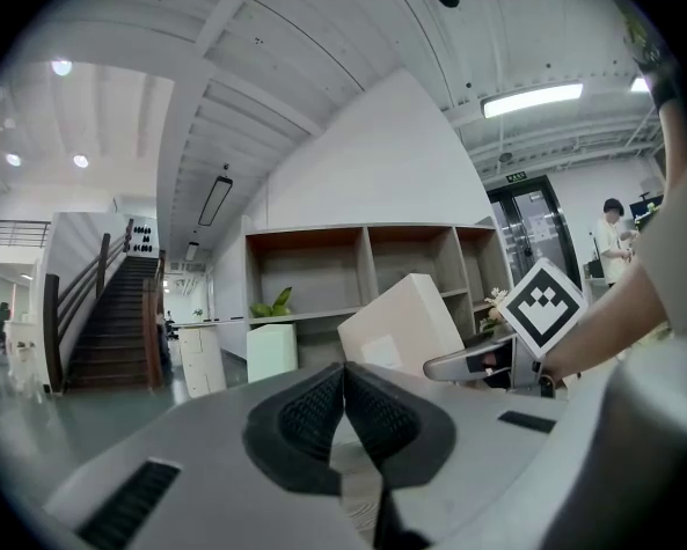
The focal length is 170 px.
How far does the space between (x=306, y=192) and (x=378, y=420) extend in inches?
67.36

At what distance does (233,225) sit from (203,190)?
0.933 meters

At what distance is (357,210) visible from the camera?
3.754ft

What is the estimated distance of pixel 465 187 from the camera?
730mm

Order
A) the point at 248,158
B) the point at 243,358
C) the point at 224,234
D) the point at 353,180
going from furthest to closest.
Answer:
the point at 224,234 > the point at 243,358 > the point at 248,158 > the point at 353,180

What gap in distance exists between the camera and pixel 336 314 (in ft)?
1.297

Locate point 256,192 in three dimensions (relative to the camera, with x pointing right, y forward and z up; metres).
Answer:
(-1.272, 2.281, 1.220)

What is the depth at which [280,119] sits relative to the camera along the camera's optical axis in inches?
54.06

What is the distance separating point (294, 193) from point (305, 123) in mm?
689

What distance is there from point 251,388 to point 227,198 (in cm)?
314.1

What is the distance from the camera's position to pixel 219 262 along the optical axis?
3298 millimetres

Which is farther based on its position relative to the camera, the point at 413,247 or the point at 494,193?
the point at 494,193

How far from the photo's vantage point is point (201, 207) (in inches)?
91.43

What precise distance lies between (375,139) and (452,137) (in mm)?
537

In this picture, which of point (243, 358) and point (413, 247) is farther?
point (243, 358)

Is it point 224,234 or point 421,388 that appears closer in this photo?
point 421,388

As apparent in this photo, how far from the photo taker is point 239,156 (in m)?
1.679

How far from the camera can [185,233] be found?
9.327ft

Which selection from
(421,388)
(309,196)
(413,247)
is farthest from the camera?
(309,196)

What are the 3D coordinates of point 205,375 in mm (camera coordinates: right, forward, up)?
(-1275, 1223, -934)

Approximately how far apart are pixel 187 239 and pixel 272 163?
2851mm

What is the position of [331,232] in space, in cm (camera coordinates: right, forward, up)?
(-3.1, 45.7, 11.4)

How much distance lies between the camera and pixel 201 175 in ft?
5.672
